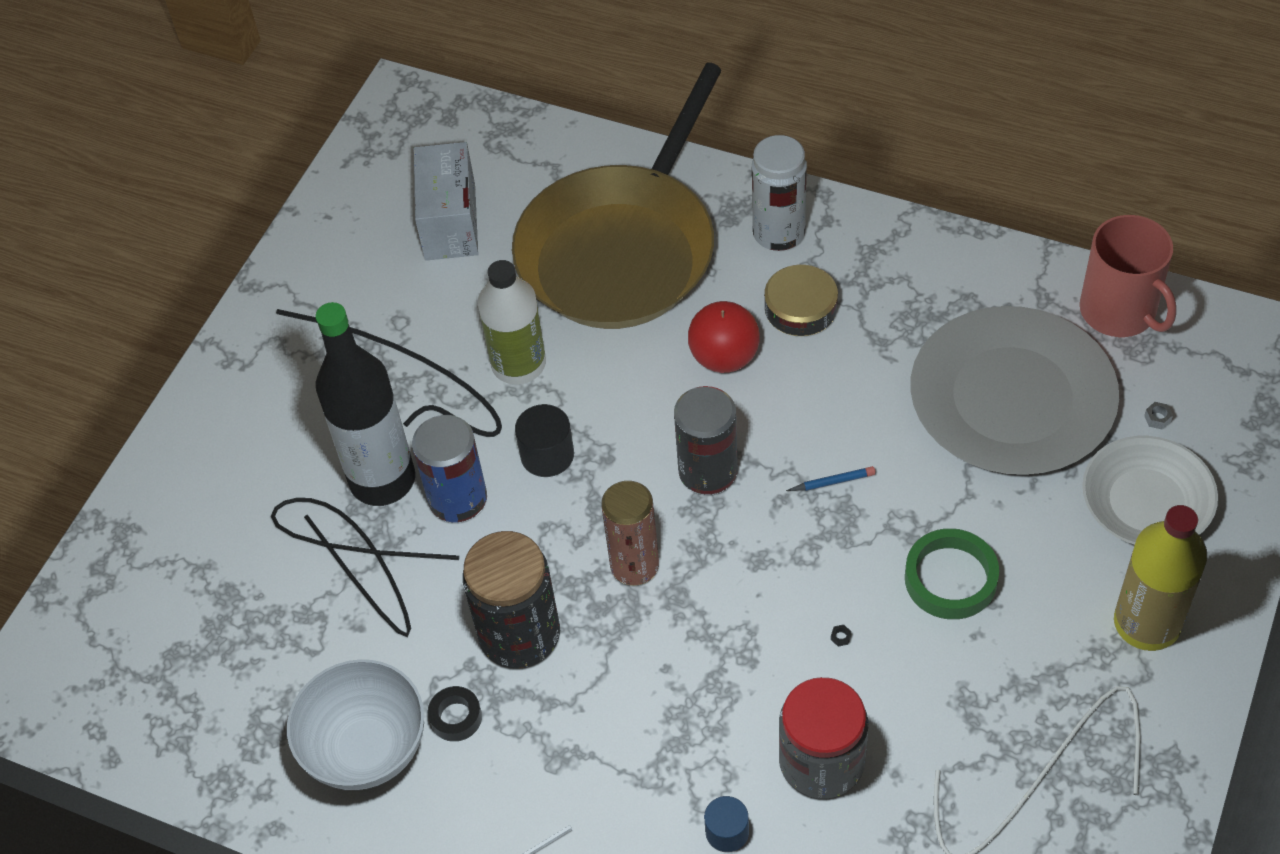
1. How far does the cylinder located at column 726, row 824 lie from the point of view of this shot? Measure in m.
1.9 meters
2. Of the spot at pixel column 133, row 493 and the spot at pixel column 202, row 154, is the latter farther from the camera?
yes
3. Please report the distance between the lens and the plate located at column 1146, row 485. Measure in m.
2.1 meters
4. What distance is the can located at column 630, row 532 from the camera at? Measure in m.
2.0 meters
5. Tell me the distance from the camera to the spot at pixel column 390, row 766. Measure in m.
2.0 meters
